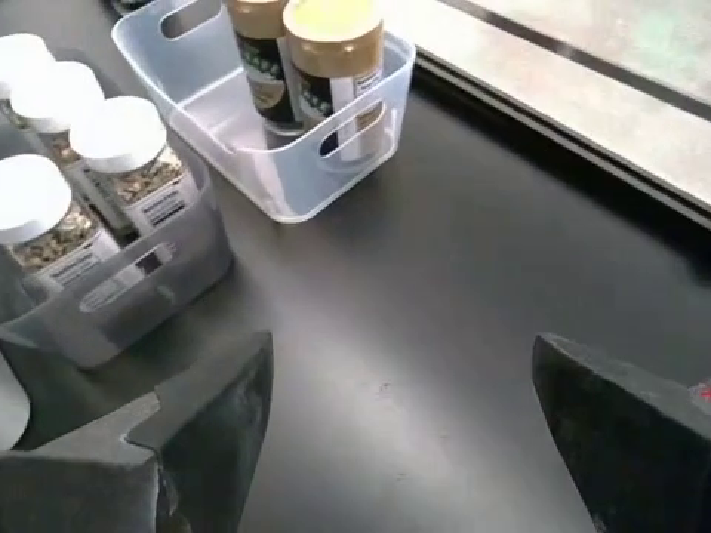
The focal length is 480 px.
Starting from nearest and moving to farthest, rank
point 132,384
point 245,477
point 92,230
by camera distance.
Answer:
1. point 245,477
2. point 92,230
3. point 132,384

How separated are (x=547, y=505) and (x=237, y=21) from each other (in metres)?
0.343

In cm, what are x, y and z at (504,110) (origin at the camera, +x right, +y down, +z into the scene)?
(11.8, -12.4, 38.5)

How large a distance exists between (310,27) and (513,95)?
0.208 m

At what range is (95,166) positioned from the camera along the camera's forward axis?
24.6 cm

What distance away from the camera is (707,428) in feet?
0.207

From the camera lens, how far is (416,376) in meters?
0.292

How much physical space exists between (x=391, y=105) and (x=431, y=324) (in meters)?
0.154

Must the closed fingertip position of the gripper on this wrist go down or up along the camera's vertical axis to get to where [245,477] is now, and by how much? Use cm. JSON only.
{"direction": "down", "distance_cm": 1.9}

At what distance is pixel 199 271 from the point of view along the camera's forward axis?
0.314 meters

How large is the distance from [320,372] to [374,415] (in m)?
0.042

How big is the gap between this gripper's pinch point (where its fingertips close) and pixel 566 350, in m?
0.033

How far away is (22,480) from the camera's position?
3.8 centimetres

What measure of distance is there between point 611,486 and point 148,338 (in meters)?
0.294

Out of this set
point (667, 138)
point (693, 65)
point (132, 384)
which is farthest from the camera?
point (693, 65)

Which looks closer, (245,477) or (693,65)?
(245,477)

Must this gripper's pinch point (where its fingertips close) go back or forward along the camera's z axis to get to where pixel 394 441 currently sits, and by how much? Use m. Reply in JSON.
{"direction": "forward", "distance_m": 0.163}

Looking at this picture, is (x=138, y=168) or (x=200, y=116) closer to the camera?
(x=138, y=168)

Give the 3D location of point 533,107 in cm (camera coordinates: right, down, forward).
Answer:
(13.9, -12.3, 37.6)

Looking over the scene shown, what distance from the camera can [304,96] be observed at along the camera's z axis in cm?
32.3

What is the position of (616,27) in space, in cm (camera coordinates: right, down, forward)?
(27.0, -24.7, 49.8)

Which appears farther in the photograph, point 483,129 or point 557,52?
point 557,52

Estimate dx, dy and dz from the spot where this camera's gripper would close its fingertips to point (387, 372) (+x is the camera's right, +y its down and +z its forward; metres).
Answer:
(0.008, 0.045, 0.186)

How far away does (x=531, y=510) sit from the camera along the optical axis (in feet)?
0.816

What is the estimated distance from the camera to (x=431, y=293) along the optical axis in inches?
12.66

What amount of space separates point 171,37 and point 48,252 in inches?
9.37

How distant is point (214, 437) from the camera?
0.074 metres
